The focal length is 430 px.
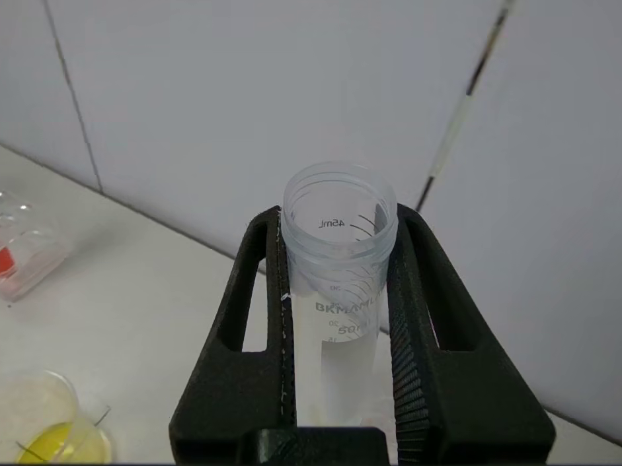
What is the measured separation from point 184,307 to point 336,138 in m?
0.253

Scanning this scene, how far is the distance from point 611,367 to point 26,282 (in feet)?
1.945

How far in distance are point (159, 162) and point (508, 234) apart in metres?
0.368

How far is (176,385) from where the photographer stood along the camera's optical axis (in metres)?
0.409

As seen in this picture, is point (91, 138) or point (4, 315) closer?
point (4, 315)

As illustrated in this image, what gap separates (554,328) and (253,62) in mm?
351

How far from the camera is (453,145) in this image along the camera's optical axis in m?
0.320

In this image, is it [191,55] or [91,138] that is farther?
[91,138]

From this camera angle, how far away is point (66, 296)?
1.508 feet

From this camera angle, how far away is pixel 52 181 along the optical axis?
57.5 cm

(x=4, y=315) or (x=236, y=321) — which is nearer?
(x=236, y=321)

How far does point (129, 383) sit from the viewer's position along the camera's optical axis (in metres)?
0.405

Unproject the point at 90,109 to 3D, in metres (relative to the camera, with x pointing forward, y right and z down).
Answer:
(0.478, -0.248, -0.140)

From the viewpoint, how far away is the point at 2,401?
1.238 feet

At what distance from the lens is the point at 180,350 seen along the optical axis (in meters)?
0.434

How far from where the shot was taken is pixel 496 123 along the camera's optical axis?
29.8cm

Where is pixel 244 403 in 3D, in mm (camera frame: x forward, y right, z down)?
(97, -15, 39)
